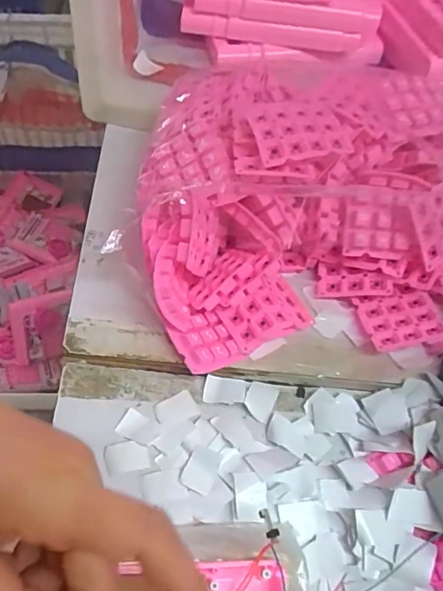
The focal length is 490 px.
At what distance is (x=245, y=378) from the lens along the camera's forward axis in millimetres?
355

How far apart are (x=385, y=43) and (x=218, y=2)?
0.536ft

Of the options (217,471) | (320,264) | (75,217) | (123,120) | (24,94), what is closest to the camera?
(217,471)

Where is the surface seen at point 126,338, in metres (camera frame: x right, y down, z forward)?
(-0.069, 0.033, 0.345)

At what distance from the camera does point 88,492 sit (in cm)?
15.8

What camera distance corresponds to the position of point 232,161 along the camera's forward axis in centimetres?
33.9

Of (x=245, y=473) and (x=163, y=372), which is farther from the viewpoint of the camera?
(x=163, y=372)

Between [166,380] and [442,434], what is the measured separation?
7.25 inches

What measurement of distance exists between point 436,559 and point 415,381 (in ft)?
0.380

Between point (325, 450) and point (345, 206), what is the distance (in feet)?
0.557

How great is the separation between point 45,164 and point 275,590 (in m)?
1.250

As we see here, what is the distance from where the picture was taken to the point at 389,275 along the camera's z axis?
378 mm

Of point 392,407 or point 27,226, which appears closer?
point 392,407

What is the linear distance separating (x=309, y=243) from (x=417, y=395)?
133 millimetres

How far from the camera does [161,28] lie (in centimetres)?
53.1

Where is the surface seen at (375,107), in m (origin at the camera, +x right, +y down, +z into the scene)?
(0.105, -0.128, 0.391)

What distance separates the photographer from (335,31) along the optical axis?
0.501m

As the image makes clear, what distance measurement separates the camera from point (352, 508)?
306mm

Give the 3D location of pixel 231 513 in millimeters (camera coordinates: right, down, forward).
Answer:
(6, 137, 294)

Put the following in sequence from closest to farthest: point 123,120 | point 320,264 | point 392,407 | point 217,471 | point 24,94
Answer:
point 217,471
point 392,407
point 320,264
point 123,120
point 24,94

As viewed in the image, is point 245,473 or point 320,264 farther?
point 320,264

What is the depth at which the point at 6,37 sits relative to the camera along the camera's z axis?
1.026 meters

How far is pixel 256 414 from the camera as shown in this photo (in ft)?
1.121
